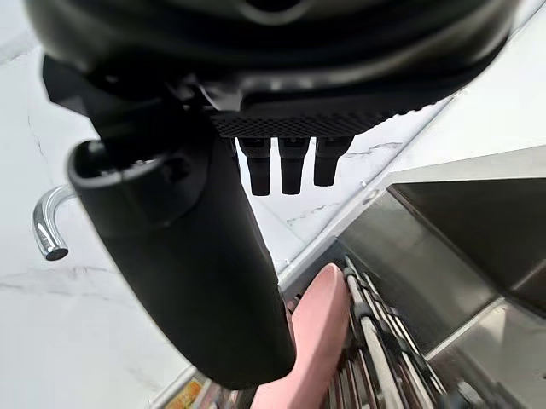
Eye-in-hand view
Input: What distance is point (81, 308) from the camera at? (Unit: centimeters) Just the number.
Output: 54.4
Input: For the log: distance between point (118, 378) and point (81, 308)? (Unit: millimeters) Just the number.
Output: 179
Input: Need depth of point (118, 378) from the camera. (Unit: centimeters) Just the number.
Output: 56.6
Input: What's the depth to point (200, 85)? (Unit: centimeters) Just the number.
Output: 4.9
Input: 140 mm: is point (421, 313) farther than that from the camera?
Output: Yes.
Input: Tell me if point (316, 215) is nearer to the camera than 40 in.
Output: Yes.
